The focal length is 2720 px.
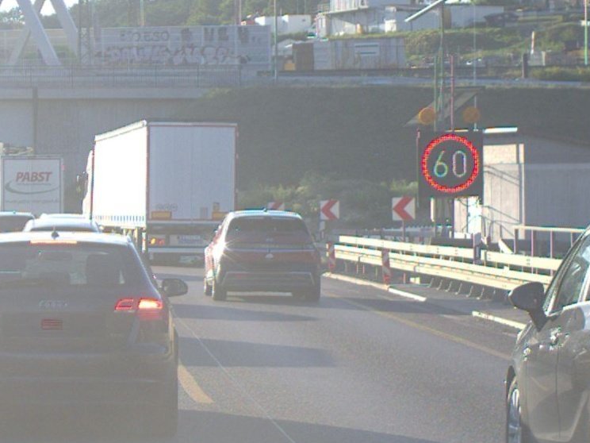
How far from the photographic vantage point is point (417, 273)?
54792mm

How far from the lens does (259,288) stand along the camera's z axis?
4731 centimetres

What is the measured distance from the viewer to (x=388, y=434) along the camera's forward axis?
63.5 feet

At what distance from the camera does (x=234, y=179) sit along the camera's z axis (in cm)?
7424

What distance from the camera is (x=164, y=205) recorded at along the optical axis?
73.7m
